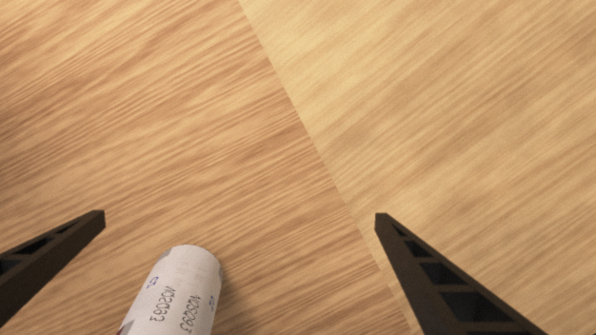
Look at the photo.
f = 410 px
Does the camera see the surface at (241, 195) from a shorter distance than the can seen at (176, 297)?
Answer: no
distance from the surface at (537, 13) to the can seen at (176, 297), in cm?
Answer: about 30.5 cm
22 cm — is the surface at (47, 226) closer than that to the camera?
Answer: no
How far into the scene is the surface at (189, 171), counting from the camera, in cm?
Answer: about 30.3 cm
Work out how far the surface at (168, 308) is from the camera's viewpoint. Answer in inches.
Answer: about 9.3 in
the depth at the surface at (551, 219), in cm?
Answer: about 33.1 cm
